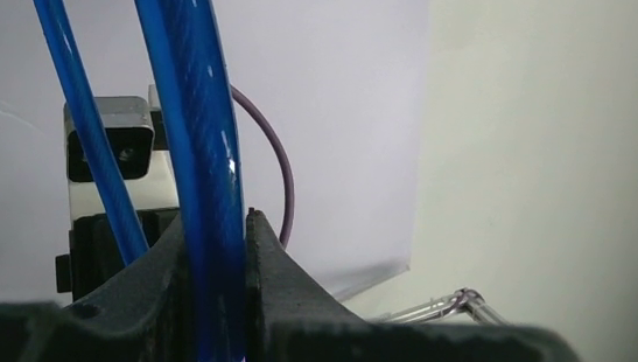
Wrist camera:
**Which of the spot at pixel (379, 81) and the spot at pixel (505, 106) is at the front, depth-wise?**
spot at pixel (379, 81)

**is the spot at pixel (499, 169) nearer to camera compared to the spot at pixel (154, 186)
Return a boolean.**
false

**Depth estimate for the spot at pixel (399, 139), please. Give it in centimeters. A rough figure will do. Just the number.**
98

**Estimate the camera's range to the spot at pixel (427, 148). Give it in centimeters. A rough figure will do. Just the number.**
107

